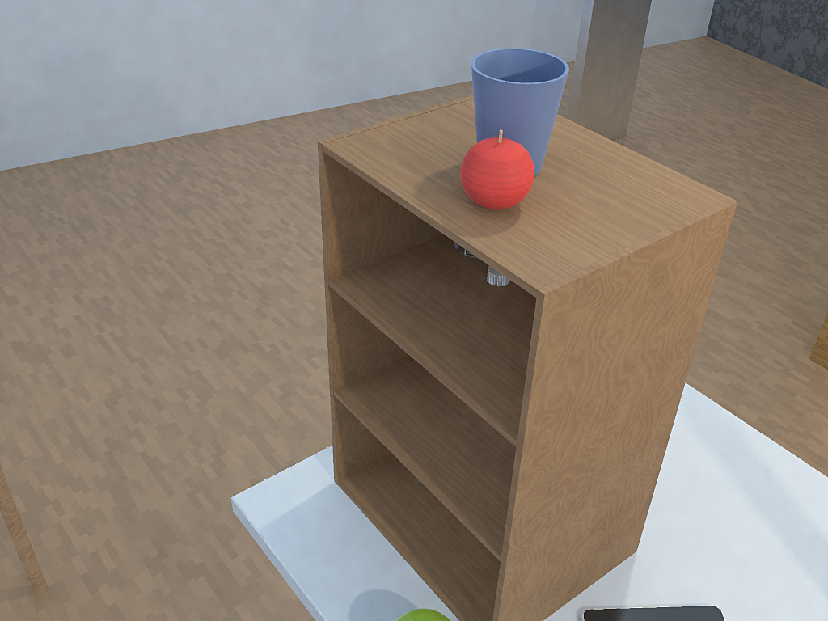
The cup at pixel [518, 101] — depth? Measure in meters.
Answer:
Roughly 0.70 meters from the viewpoint.
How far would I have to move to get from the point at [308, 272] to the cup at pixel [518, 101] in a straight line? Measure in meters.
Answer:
Roughly 1.98 meters in a straight line.
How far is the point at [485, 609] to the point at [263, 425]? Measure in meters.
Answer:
About 1.25 meters, straight-line.
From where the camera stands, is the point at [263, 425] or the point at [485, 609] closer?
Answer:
The nearer one is the point at [485, 609].
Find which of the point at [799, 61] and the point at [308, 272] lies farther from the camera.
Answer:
That's the point at [799, 61].
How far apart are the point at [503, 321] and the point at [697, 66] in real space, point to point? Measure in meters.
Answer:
About 3.71 meters, straight-line.
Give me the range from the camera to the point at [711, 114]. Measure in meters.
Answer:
Looks like 3.66 meters.
